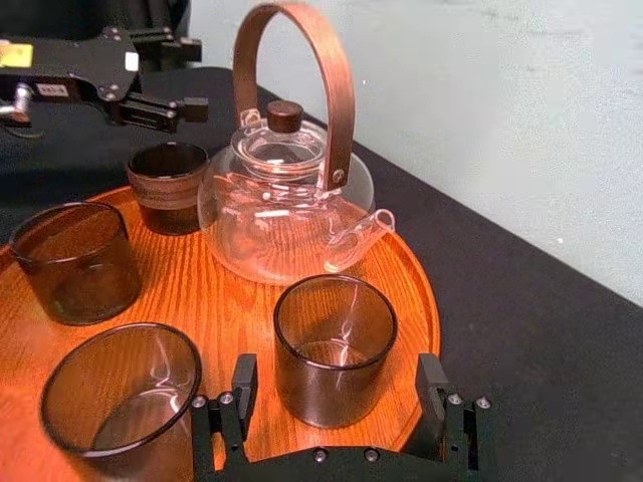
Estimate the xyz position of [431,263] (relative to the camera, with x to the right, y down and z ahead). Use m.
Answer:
(0.094, 0.014, 0.347)

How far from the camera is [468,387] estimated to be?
0.826 feet

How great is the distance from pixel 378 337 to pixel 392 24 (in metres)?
0.368

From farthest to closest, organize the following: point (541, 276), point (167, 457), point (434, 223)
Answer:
1. point (434, 223)
2. point (541, 276)
3. point (167, 457)

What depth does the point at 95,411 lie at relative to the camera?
0.207 metres

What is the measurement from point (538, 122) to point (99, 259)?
36.2 cm

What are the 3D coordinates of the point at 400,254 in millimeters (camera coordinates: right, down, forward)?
(66, 6, 343)

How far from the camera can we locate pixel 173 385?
22.9cm

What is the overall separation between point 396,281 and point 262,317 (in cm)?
11.2

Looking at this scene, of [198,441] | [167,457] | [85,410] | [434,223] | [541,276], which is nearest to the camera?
[198,441]

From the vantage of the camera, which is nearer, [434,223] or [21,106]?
[21,106]

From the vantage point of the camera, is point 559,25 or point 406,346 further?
point 559,25

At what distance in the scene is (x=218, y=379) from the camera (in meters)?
0.246

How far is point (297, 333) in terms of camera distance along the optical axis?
252mm

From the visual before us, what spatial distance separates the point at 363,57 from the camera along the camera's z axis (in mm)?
493

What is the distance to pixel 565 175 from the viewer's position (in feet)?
1.110

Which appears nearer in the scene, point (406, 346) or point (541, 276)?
point (406, 346)

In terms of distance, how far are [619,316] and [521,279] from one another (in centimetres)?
7.4

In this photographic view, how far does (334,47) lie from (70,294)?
0.226m

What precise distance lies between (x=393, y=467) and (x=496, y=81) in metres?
0.355

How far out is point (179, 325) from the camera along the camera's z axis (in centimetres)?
27.7

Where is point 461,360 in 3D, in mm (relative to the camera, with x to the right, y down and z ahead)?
(94, 78, 268)

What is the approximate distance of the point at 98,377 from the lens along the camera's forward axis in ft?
0.663
